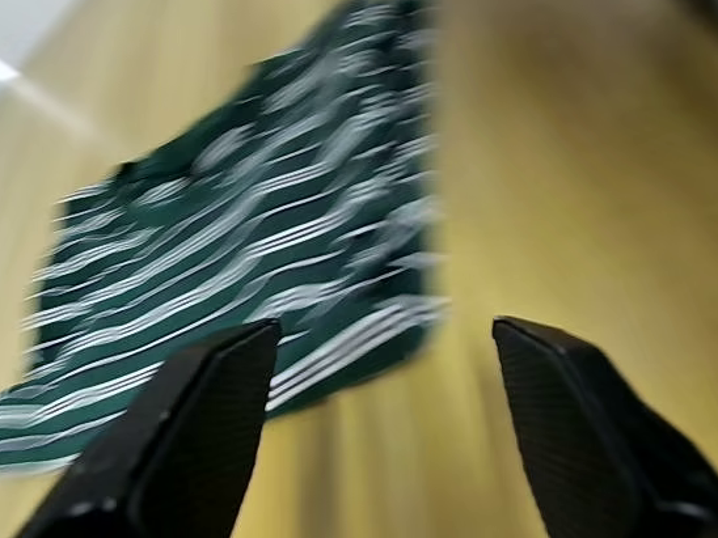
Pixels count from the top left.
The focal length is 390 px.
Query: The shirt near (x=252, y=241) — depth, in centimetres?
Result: 20.2
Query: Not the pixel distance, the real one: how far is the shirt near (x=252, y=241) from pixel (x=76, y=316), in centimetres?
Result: 15.4
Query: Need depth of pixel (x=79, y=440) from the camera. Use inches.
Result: 8.4
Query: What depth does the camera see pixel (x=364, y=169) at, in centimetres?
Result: 18.3
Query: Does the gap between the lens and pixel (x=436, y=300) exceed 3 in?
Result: yes
